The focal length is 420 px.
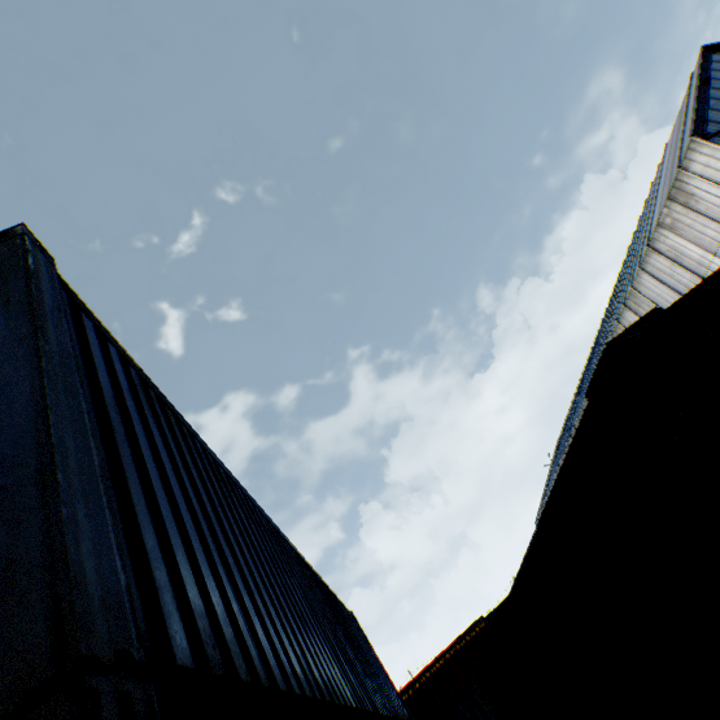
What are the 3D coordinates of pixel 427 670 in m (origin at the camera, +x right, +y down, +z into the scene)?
(4.57, 20.86, 28.31)

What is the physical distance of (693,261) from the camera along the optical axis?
67.1 ft

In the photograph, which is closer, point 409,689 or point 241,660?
point 241,660

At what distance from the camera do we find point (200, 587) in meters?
2.17

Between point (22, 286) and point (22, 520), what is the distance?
147cm

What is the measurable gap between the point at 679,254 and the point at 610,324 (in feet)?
32.8

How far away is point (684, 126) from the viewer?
71.6 feet

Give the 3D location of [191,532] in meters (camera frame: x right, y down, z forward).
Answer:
(-0.99, 1.01, 2.47)

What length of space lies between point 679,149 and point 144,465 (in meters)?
27.2

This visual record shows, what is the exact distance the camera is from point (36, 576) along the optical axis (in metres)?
1.13

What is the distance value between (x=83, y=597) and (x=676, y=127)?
35.4m

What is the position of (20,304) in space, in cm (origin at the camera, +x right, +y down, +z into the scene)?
(-167, -28, 205)

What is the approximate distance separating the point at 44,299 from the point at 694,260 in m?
26.2

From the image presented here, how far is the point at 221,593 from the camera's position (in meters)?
2.42

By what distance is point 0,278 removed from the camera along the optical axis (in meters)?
2.26

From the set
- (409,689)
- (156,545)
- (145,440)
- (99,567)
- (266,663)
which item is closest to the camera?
(99,567)

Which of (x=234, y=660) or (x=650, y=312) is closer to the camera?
(x=650, y=312)

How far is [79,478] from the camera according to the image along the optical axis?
57.4 inches

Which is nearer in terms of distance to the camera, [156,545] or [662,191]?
[156,545]

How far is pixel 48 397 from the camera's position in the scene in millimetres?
1589

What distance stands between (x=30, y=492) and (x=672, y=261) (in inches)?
1069

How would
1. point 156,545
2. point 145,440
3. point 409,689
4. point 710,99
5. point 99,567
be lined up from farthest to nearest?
1. point 409,689
2. point 710,99
3. point 145,440
4. point 156,545
5. point 99,567

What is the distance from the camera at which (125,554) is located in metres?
1.58
